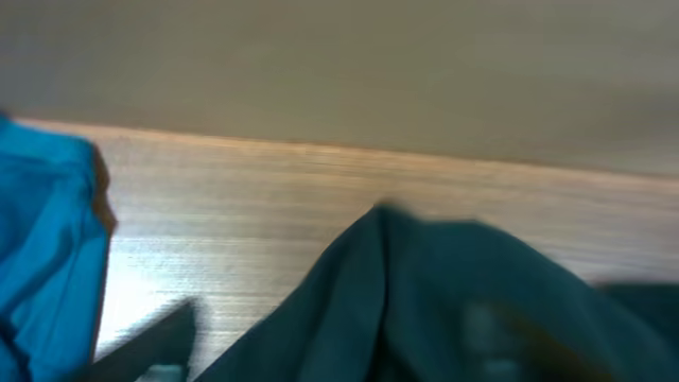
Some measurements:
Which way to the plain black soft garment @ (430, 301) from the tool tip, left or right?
right
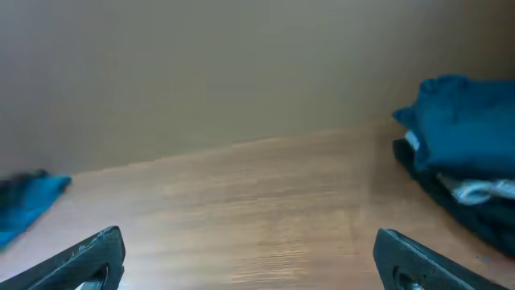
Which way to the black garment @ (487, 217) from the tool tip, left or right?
right
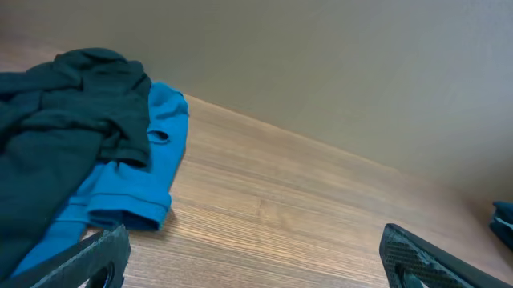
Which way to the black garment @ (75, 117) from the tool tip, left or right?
left
